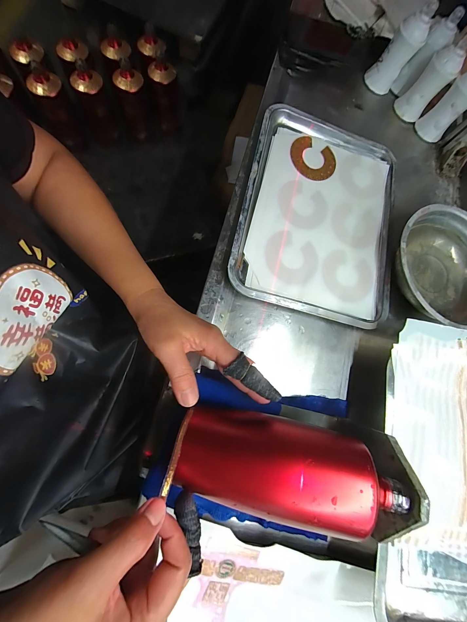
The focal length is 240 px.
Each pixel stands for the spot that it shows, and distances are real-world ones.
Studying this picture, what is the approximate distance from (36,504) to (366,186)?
0.660 m

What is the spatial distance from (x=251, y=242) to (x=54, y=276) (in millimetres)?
248

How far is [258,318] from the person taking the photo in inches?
13.65

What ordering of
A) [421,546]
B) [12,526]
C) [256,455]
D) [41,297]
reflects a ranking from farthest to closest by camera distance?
[421,546] → [12,526] → [256,455] → [41,297]

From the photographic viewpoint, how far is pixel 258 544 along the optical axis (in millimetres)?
274

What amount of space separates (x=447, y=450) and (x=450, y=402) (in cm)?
6.0

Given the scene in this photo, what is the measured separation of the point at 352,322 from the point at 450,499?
0.240 m

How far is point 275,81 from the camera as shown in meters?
0.457

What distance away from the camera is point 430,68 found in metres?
0.441

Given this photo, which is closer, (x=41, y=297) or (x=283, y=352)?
(x=41, y=297)

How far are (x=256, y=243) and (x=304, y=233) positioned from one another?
0.289ft

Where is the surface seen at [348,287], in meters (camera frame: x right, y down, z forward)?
(0.182, -0.037, 0.384)

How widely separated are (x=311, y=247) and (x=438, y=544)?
410 mm

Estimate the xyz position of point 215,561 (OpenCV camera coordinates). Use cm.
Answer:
(-2.0, 27.3, 26.3)

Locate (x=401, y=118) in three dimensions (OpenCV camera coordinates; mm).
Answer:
(357, -411, 514)

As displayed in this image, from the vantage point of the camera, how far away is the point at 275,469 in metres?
0.214

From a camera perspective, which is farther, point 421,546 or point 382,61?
point 382,61

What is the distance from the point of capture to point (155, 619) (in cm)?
15.3

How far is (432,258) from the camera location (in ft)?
1.399

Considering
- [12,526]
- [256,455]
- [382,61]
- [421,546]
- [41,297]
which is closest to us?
[41,297]

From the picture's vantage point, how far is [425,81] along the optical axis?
450mm

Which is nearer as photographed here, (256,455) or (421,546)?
(256,455)

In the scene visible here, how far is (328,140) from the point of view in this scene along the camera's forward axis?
43.3cm
